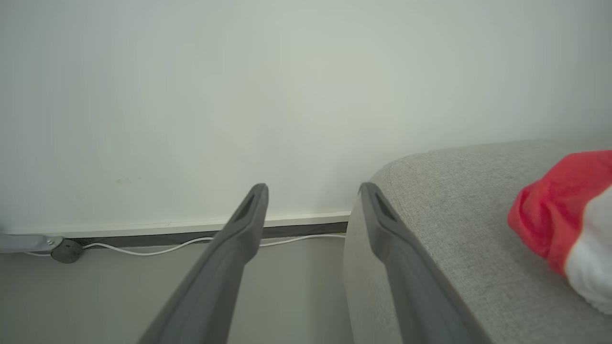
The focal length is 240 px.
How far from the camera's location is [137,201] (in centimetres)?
49.0

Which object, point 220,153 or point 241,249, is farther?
point 220,153

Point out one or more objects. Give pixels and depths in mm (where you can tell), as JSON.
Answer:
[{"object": "thin white cable", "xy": [144, 254]}, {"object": "pale wall", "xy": [239, 96], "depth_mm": 372}]

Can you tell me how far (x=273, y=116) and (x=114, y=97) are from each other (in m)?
0.249

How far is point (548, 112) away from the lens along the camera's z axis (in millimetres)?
406

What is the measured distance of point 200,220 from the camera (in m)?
0.531

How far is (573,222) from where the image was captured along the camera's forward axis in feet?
0.374

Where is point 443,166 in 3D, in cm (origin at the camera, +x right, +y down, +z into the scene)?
(14.3, -0.4, 24.6)

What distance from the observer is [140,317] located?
427mm

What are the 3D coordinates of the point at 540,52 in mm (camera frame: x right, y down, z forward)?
(357, -179, 345)

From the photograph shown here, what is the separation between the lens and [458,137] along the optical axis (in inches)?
17.02

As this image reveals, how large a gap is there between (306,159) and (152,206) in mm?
345

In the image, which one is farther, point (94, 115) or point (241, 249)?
point (94, 115)

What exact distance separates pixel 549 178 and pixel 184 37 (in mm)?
405

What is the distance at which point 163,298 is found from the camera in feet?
1.484

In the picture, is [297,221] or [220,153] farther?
[297,221]

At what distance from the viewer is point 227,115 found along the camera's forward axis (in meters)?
0.391

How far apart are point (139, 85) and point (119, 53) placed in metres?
0.047
